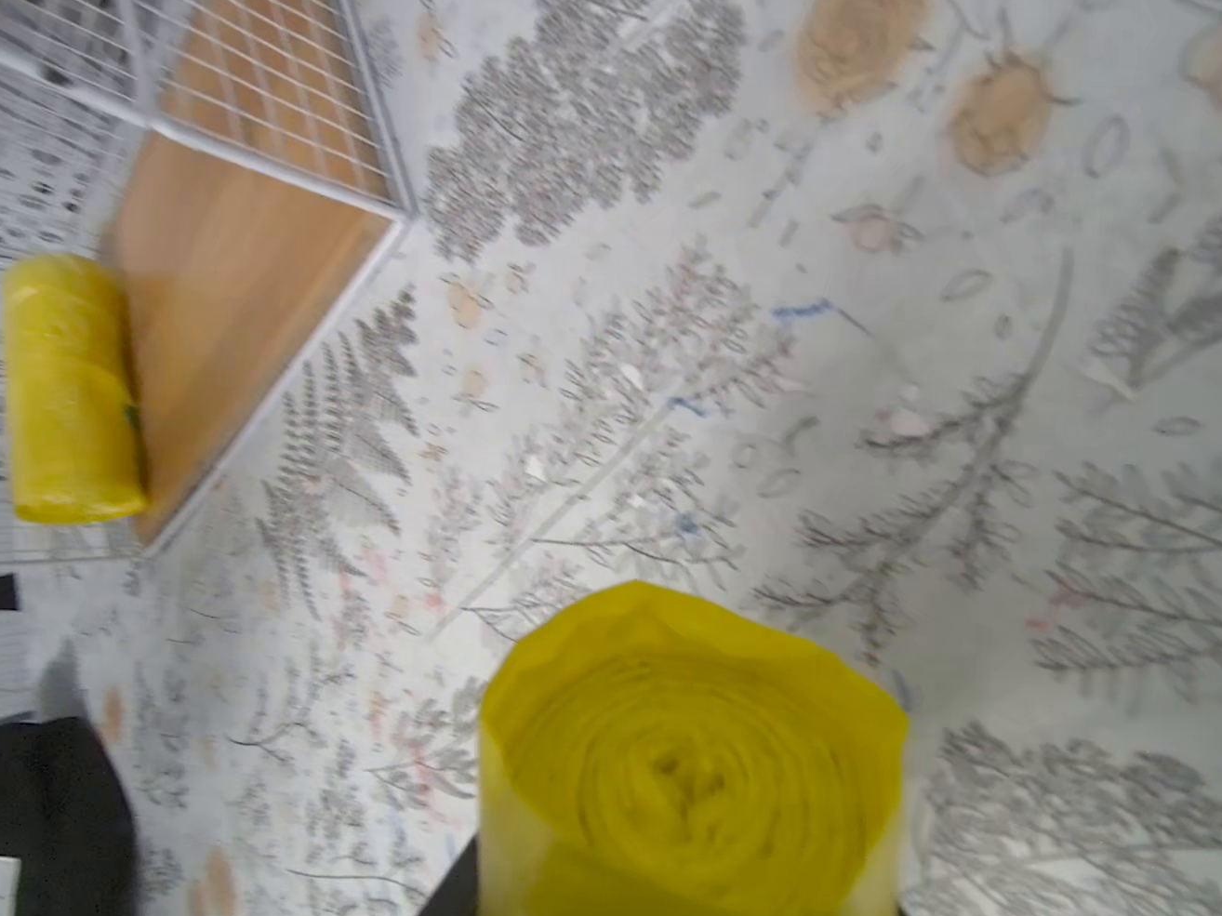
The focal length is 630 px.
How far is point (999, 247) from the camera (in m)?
0.125
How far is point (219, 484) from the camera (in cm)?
33.3
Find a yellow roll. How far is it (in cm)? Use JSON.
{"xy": [68, 401], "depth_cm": 33.9}
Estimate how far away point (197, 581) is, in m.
0.351
